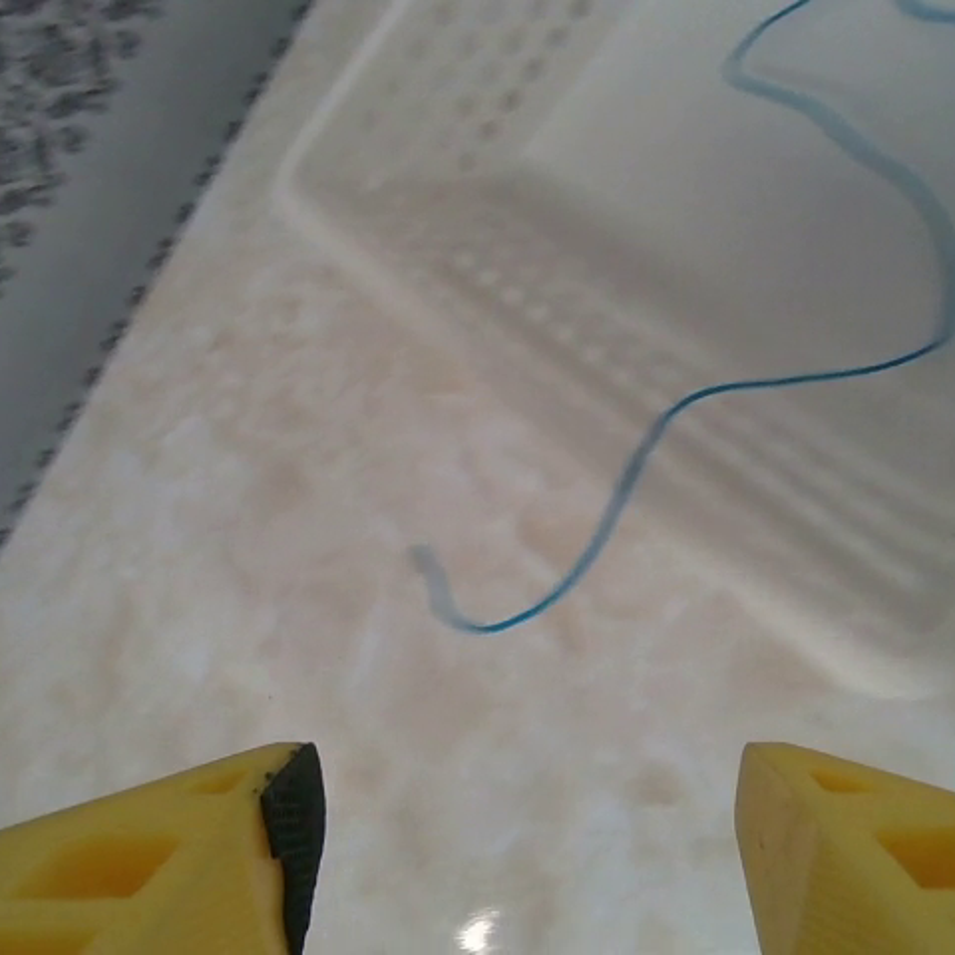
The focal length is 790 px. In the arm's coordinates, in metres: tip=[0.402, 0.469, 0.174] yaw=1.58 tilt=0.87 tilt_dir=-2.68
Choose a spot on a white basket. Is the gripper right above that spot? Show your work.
White basket: at (544, 178)
Where the gripper would land: (776, 749)
Offset right in the picture ~ -0.068 m
Offset up in the picture ~ 0.219 m
Picture right, in the arm's axes = (cos(yaw), sin(yaw)) = (cos(1.58), sin(1.58)) = (-0.009, 1.000)
Picture up, in the arm's axes = (-sin(yaw), cos(yaw)) = (-1.000, -0.009)
Move = offset right * picture right + offset up * picture up = -0.068 * (-0.009, 1.000) + 0.219 * (-1.000, -0.009) = (-0.218, -0.070) m
Target = tip + move = (0.402, 0.469) + (-0.218, -0.070) = (0.184, 0.399) m
Length of the move = sqrt((-0.218)**2 + (-0.070)**2) = 0.229 m
Lined up (within 0.02 m)? 0.229 >= 0.02, so no
